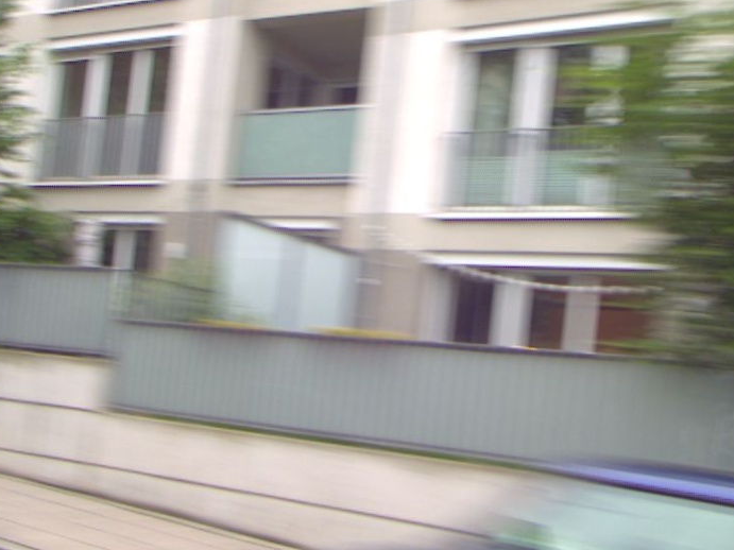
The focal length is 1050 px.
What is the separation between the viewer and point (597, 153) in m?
7.45

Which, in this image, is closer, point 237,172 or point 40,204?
point 237,172

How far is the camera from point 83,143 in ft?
57.2

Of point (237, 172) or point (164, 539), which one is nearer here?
point (164, 539)

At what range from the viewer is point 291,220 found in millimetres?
15196

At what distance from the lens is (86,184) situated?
17209 millimetres

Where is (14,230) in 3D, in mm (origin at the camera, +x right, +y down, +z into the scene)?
(-5334, -613, 16069)

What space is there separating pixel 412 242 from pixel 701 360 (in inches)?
264

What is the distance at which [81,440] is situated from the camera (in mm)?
10376

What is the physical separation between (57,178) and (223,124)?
363cm

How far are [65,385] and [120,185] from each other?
21.4ft

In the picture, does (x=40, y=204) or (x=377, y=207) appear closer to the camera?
(x=377, y=207)

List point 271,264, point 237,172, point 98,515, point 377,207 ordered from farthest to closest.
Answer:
point 237,172, point 377,207, point 271,264, point 98,515

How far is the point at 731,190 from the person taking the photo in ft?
27.1

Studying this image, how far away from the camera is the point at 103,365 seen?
10.4m

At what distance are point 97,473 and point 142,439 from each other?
2.20 feet

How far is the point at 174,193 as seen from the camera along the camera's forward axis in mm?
15996

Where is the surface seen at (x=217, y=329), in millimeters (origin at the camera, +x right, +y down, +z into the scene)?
(-1390, 494, 9739)

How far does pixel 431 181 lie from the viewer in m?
13.7

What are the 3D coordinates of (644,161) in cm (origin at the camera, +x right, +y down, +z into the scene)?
(215, -83, 822)

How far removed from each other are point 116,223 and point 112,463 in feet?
23.8

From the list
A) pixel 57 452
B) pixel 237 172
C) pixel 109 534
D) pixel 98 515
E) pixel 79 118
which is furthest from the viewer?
pixel 79 118

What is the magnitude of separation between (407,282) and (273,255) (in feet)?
6.32
